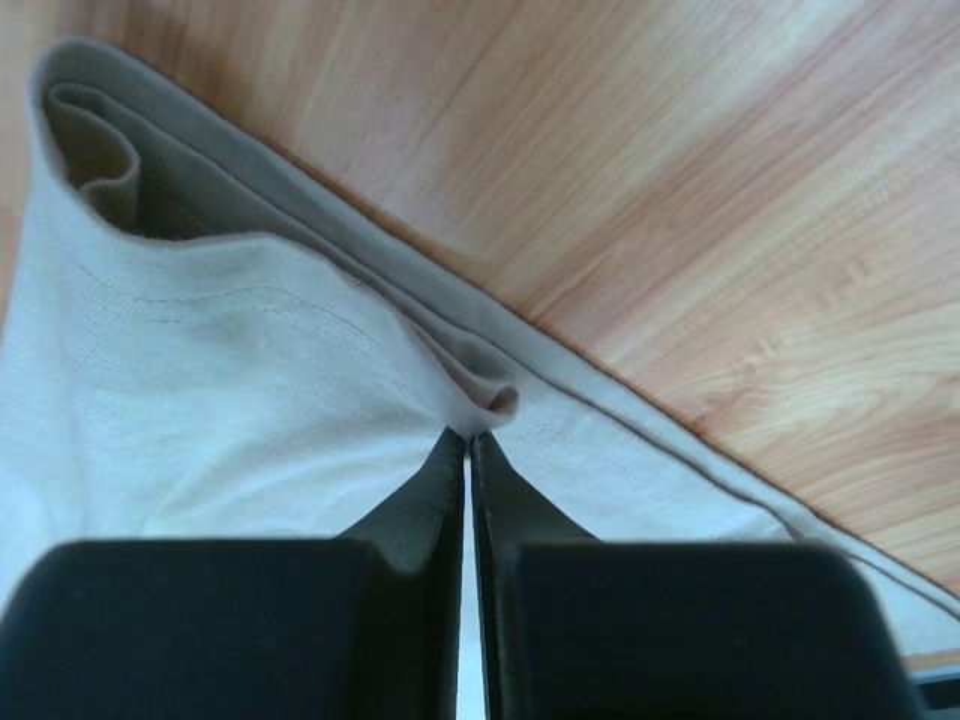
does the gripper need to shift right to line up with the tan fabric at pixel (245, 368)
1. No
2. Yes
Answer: 1
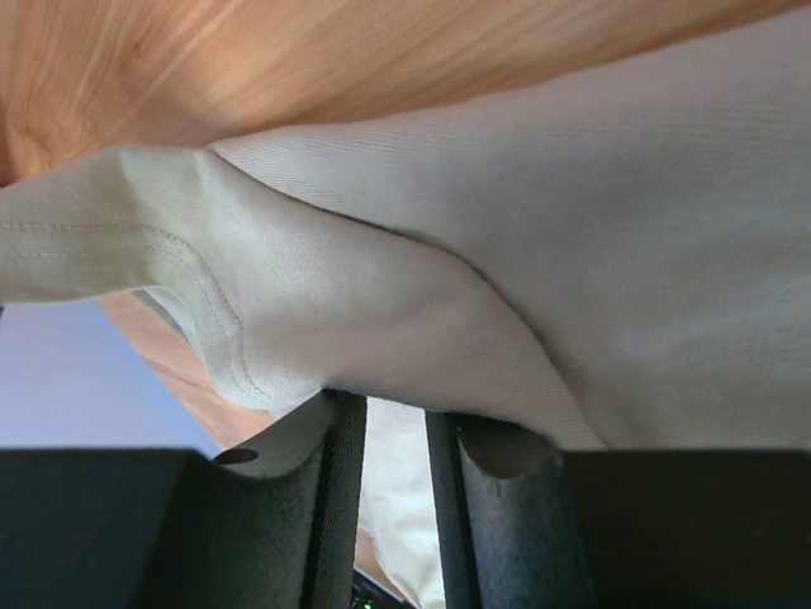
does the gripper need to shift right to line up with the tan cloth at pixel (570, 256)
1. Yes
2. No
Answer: 1
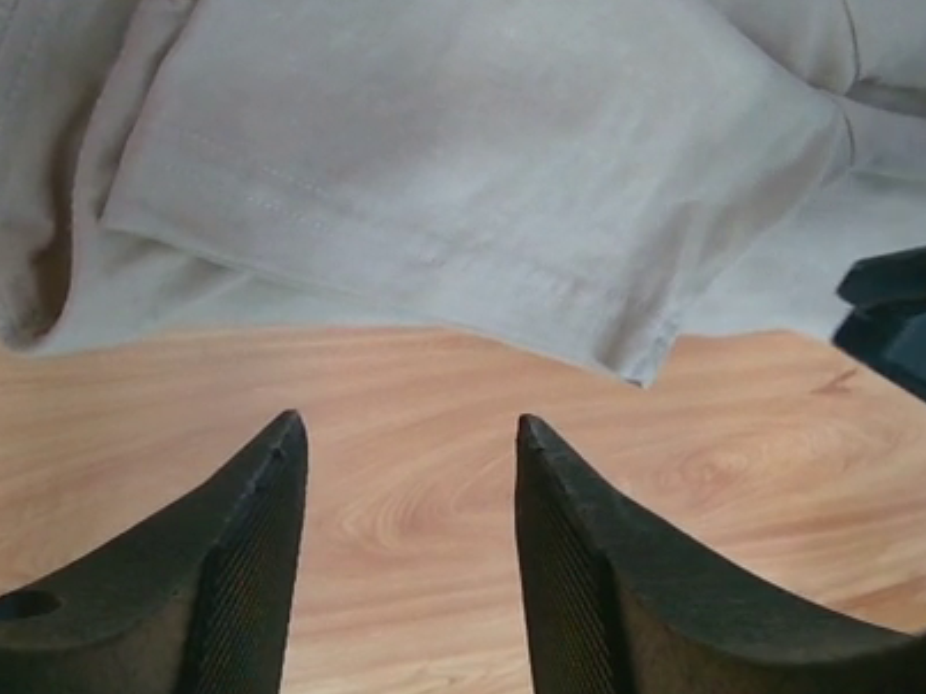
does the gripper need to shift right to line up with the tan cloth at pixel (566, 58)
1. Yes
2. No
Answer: 1
